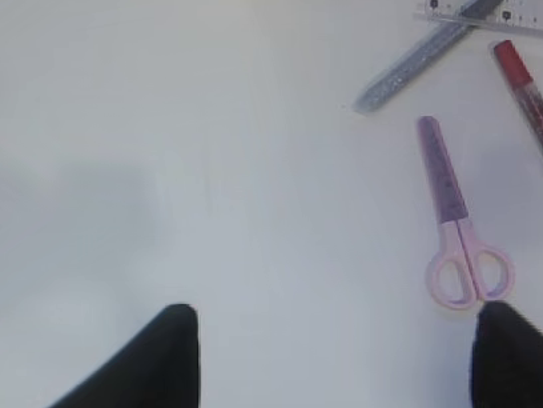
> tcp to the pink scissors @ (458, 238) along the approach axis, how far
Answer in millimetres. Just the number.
264
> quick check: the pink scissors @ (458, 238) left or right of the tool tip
right
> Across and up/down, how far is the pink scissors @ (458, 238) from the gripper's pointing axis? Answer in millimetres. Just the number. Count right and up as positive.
[78, -109]
